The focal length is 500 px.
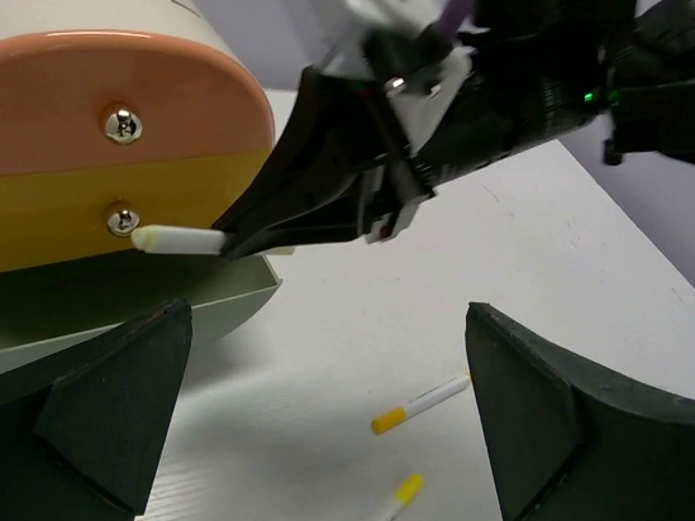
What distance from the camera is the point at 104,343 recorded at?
0.344 feet

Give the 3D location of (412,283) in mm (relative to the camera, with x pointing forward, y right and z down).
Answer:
(568, 74, 27)

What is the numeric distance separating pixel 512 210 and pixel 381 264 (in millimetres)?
275

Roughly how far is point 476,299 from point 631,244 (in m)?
0.372

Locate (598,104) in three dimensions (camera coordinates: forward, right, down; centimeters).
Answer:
(23.6, 12.0, -7.5)

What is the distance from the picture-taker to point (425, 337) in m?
0.524

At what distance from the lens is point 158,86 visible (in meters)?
0.276

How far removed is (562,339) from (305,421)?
0.342 metres

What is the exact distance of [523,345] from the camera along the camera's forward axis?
105 millimetres

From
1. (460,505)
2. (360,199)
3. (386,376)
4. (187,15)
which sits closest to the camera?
(360,199)

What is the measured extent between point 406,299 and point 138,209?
311 mm

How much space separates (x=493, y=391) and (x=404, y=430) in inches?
13.57

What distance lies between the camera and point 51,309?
0.378 meters

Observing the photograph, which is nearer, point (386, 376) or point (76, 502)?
point (76, 502)

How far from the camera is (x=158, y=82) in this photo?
10.81 inches

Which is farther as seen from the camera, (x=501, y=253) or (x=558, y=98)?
(x=501, y=253)

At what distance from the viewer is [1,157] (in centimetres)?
25.9

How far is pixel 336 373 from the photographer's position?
45.9 cm

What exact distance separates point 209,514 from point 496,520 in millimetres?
236

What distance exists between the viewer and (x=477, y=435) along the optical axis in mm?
466

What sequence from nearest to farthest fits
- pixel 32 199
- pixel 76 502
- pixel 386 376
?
pixel 76 502 → pixel 32 199 → pixel 386 376

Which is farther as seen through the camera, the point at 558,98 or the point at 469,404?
the point at 469,404

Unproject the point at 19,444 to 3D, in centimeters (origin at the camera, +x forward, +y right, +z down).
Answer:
(7.2, -4.8, 2.7)
